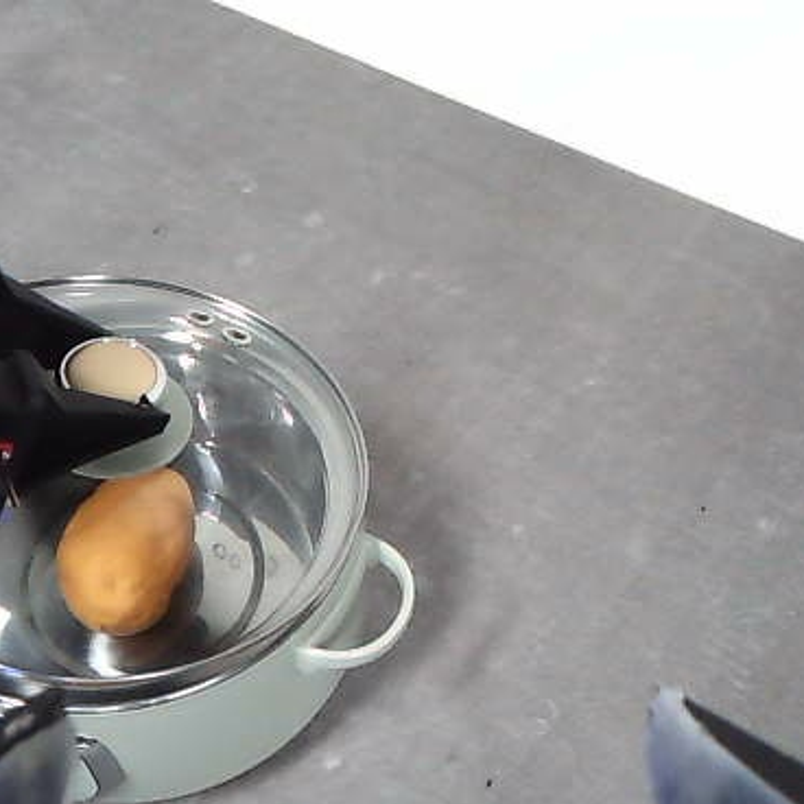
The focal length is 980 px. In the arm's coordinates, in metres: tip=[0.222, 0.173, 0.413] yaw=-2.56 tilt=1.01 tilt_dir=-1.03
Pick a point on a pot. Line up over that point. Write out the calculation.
Pot: at (280, 695)
Spot straight below the gripper: below the image
Error right in the image ≈ -0.015 m
Error up in the image ≈ 0.152 m
Image right, in the arm's axes = (cos(yaw), sin(yaw)) = (cos(-2.56), sin(-2.56)) = (-0.836, -0.549)
Image up, in the arm's axes = (-sin(yaw), cos(yaw)) = (0.549, -0.836)
Move = error right × image right + error up × image up = -0.015 × (-0.836, -0.549) + 0.152 × (0.549, -0.836) = (0.096, -0.119) m
New position = tip + move = (0.222, 0.173) + (0.096, -0.119) = (0.318, 0.054) m
Length of the move = √(0.096² + (-0.119)²) = 0.153 m
Already lined up (within 0.02 m)? 0.153 ≥ 0.02, so no
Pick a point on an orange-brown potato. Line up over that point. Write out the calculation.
Orange-brown potato: at (127, 553)
Spot straight below the gripper: below the image
Error right in the image ≈ -0.096 m
Error up in the image ≈ 0.220 m
Image right, in the arm's axes = (cos(yaw), sin(yaw)) = (cos(-2.56), sin(-2.56)) = (-0.836, -0.549)
Image up, in the arm's axes = (-sin(yaw), cos(yaw)) = (0.549, -0.836)
Move = error right × image right + error up × image up = -0.096 × (-0.836, -0.549) + 0.220 × (0.549, -0.836) = (0.201, -0.131) m
New position = tip + move = (0.222, 0.173) + (0.201, -0.131) = (0.423, 0.042) m
Length of the move = √(0.201² + (-0.131)²) = 0.240 m
Already lined up (within 0.02 m)? 0.240 ≥ 0.02, so no
